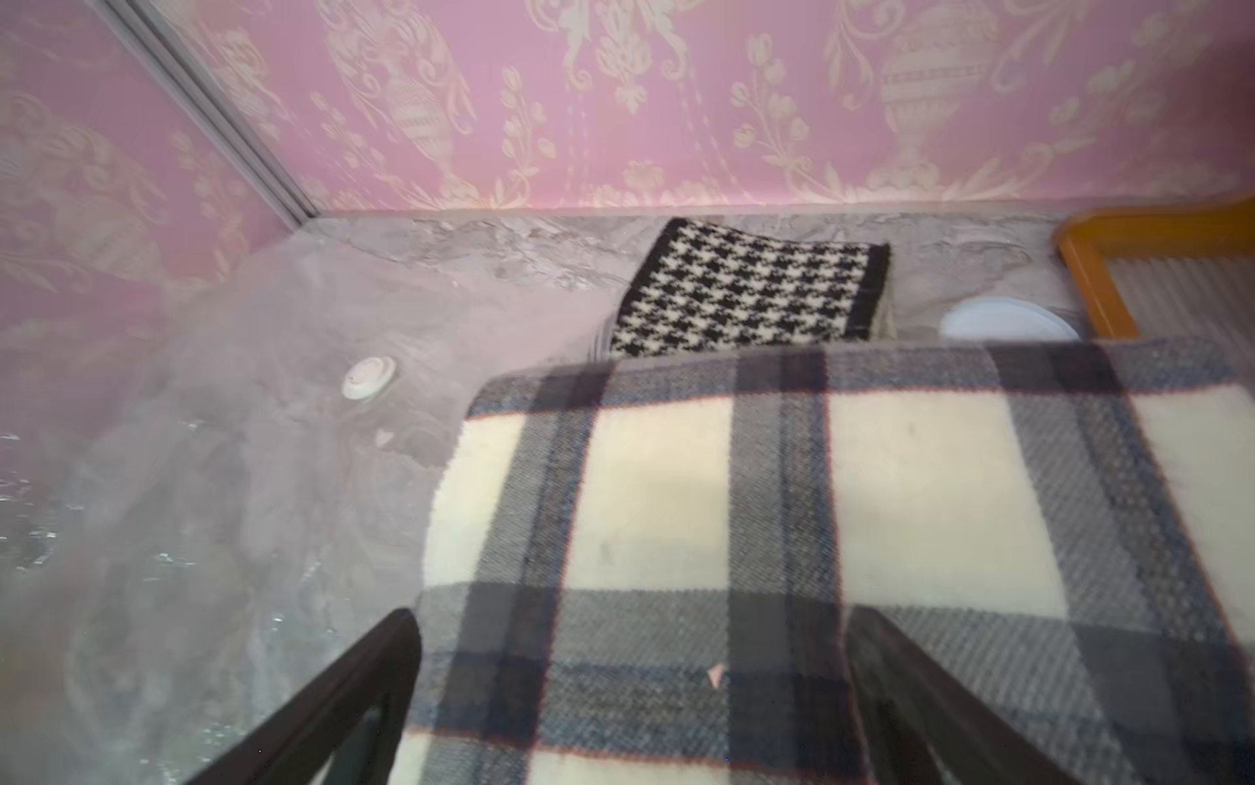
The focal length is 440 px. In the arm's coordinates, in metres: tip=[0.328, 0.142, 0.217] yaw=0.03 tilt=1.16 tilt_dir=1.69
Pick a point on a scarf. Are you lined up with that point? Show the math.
Scarf: at (782, 517)
Spot straight below the gripper: (701, 724)
Error right in the picture ≈ 0.050 m
Error up in the picture ≈ 0.060 m
Picture right, in the arm's axes = (cos(yaw), sin(yaw)) = (cos(0.03), sin(0.03)) = (1.000, 0.030)
Picture up, in the arm's axes = (-sin(yaw), cos(yaw)) = (-0.030, 1.000)
Move = error right * picture right + error up * picture up = 0.050 * (1.000, 0.030) + 0.060 * (-0.030, 1.000) = (0.048, 0.061) m
Target = tip + move = (0.328, 0.142) + (0.048, 0.061) = (0.376, 0.203) m
Distance to move = sqrt(0.048^2 + 0.061^2) = 0.078 m
Lined up (within 0.02 m)? 0.078 >= 0.02, so no
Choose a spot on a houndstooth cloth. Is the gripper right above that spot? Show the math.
Houndstooth cloth: at (747, 292)
Spot straight below the gripper: (701, 724)
Error right in the picture ≈ 0.073 m
Error up in the picture ≈ 0.286 m
Picture right, in the arm's axes = (cos(yaw), sin(yaw)) = (cos(0.03), sin(0.03)) = (1.000, 0.030)
Picture up, in the arm's axes = (-sin(yaw), cos(yaw)) = (-0.030, 1.000)
Move = error right * picture right + error up * picture up = 0.073 * (1.000, 0.030) + 0.286 * (-0.030, 1.000) = (0.064, 0.288) m
Target = tip + move = (0.328, 0.142) + (0.064, 0.288) = (0.392, 0.430) m
Distance to move = sqrt(0.064^2 + 0.288^2) = 0.295 m
Lined up (within 0.02 m)? 0.295 >= 0.02, so no
